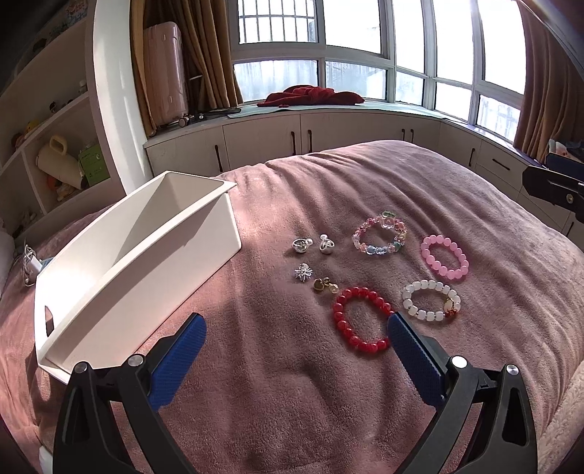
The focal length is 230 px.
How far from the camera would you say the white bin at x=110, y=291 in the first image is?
roughly 151mm
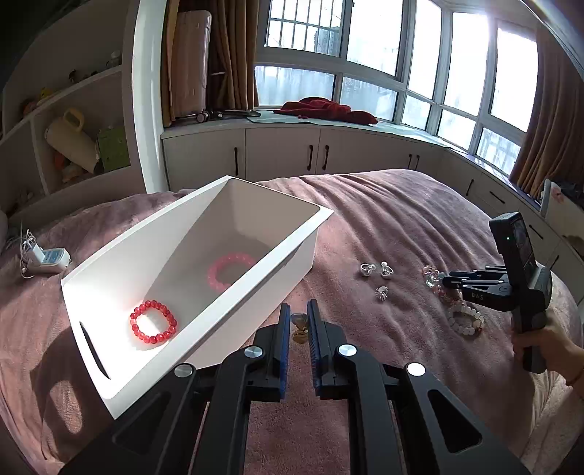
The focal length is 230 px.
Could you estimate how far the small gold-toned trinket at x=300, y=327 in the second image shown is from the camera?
roughly 124mm
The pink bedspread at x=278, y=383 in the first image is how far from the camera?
roughly 163mm
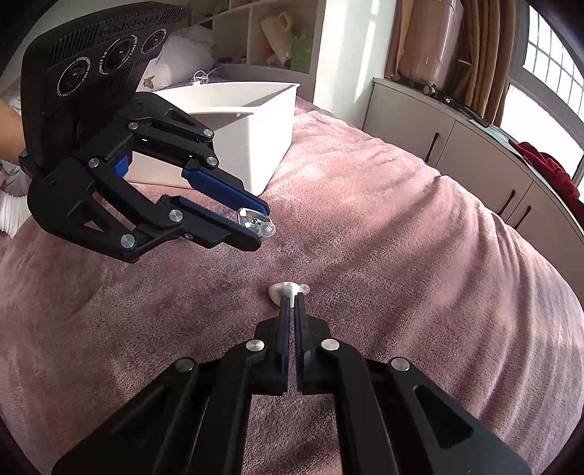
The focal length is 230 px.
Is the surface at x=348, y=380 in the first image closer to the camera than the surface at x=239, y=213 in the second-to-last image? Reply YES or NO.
YES
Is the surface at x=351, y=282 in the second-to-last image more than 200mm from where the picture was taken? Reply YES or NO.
YES
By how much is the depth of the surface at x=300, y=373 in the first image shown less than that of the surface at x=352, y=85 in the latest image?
464mm
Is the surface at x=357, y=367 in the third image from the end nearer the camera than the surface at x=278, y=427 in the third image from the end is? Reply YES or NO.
NO
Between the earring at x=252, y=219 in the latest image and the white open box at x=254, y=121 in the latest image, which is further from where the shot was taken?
the white open box
